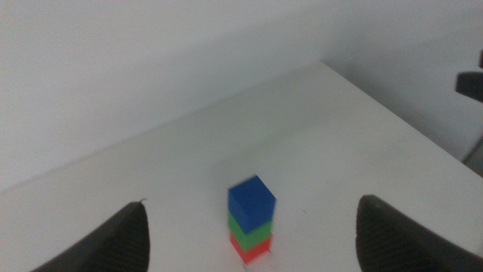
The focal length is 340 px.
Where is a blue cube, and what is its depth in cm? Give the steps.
Position in the image: (252, 199)
Endpoints: (240, 184), (263, 223)
Span in pixels = √((263 - 240)² + (223 - 184)²) = 45 px
Real span ≈ 6.4 cm
Depth = focal length · real span / span in pixels = 340 · 6.4 / 45 = 48.4 cm
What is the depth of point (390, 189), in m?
0.666
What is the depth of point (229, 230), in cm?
60.6
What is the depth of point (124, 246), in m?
0.095
